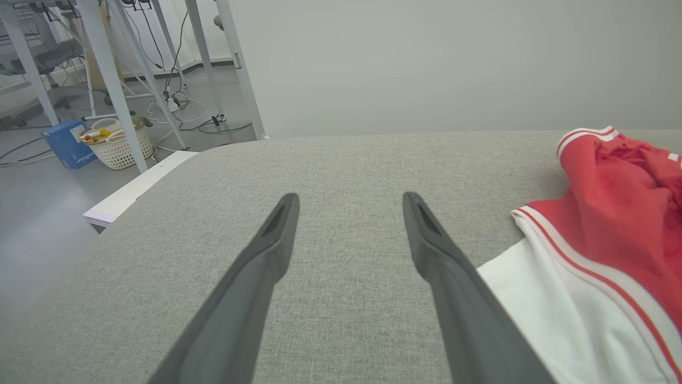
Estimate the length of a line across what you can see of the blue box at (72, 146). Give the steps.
Real size ≈ 20.9 cm
Edges: (60, 123), (82, 166)
Apparent size = √((82 − 60)² + (166 − 123)²) = 48 px
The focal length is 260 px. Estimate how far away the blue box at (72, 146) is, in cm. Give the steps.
Depth = focal length × real size / apparent size = 260 × 20.9 / 48 = 113.2 cm
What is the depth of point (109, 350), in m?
0.17
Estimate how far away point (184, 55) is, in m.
2.60
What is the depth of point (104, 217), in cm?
61.3
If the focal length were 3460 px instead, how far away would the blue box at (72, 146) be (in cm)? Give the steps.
Depth = focal length × real size / apparent size = 3460 × 20.9 / 48 = 1506.5 cm
